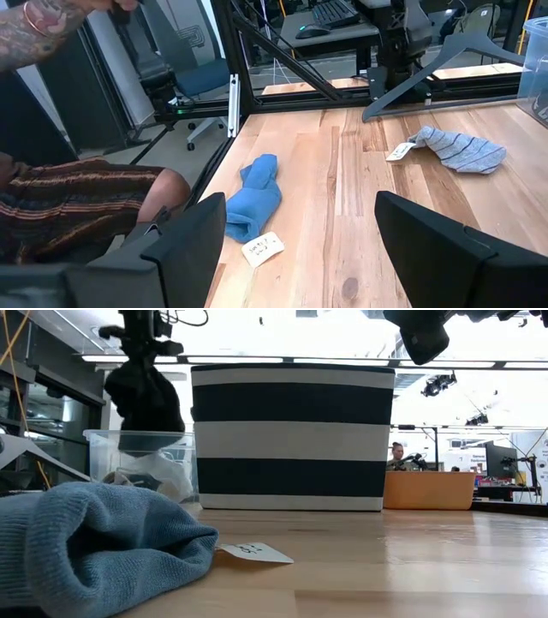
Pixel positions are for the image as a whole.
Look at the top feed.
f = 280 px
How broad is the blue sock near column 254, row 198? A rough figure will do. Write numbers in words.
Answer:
sixty-six millimetres
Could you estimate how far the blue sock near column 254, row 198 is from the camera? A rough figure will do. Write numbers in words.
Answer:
four hundred three millimetres
